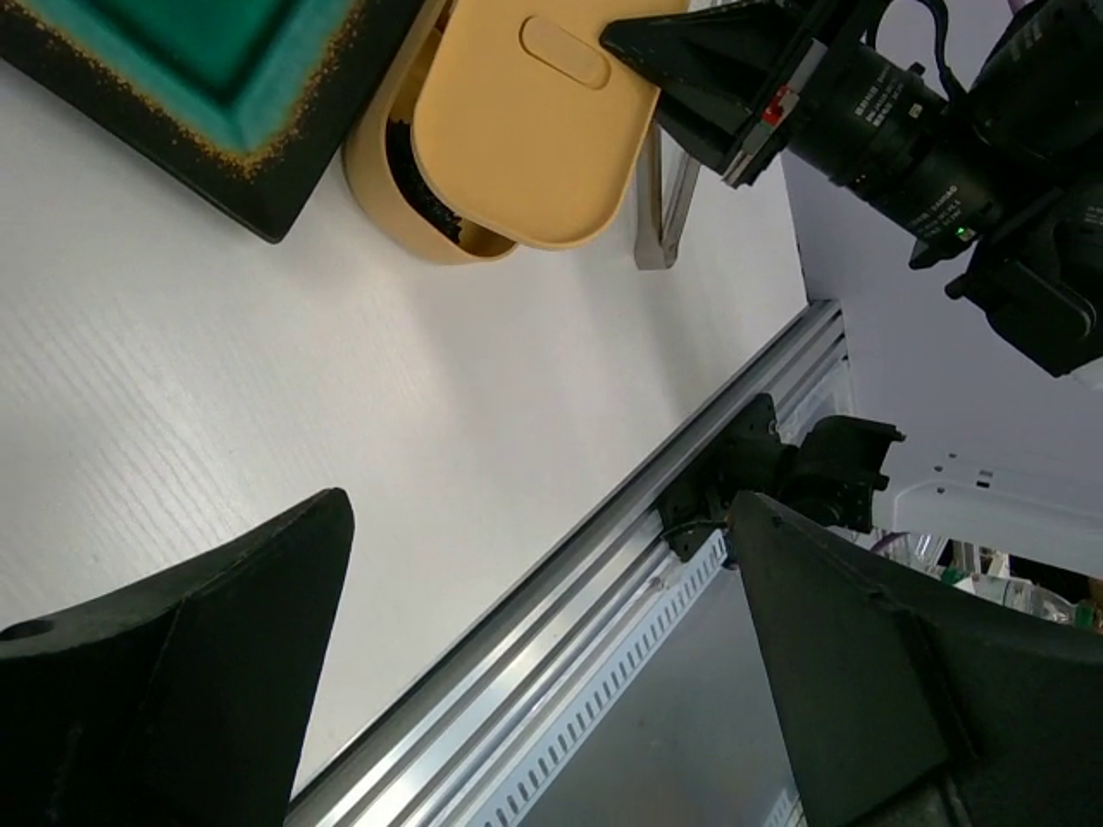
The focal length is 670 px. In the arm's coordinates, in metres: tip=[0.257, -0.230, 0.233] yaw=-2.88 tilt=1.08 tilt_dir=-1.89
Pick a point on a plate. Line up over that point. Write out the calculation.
Plate: at (238, 93)
Where the gripper would land: (198, 447)
Offset right in the picture ~ 0.013 m
Offset up in the picture ~ 0.159 m
Picture right, in the arm's axes = (cos(yaw), sin(yaw)) = (cos(-2.88), sin(-2.88)) = (-0.966, -0.259)
Picture up, in the arm's axes = (-sin(yaw), cos(yaw)) = (0.259, -0.966)
Move = offset right * picture right + offset up * picture up = 0.013 * (-0.966, -0.259) + 0.159 * (0.259, -0.966) = (0.029, -0.157) m
New position = tip + move = (0.257, -0.230) + (0.029, -0.157) = (0.286, -0.387) m
Distance to move = sqrt(0.029**2 + (-0.157)**2) = 0.160 m
Already lined up (within 0.02 m)? 0.160 >= 0.02, so no
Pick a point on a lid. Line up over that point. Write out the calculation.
Lid: at (529, 119)
Where the gripper would land: (198, 447)
Offset right in the picture ~ 0.114 m
Offset up in the picture ~ 0.154 m
Picture right, in the arm's axes = (cos(yaw), sin(yaw)) = (cos(-2.88), sin(-2.88)) = (-0.966, -0.259)
Picture up, in the arm's axes = (-sin(yaw), cos(yaw)) = (0.259, -0.966)
Move = offset right * picture right + offset up * picture up = 0.114 * (-0.966, -0.259) + 0.154 * (0.259, -0.966) = (-0.070, -0.178) m
New position = tip + move = (0.257, -0.230) + (-0.070, -0.178) = (0.187, -0.408) m
Distance to move = sqrt((-0.070)**2 + (-0.178)**2) = 0.191 m
Already lined up (within 0.02 m)? 0.191 >= 0.02, so no
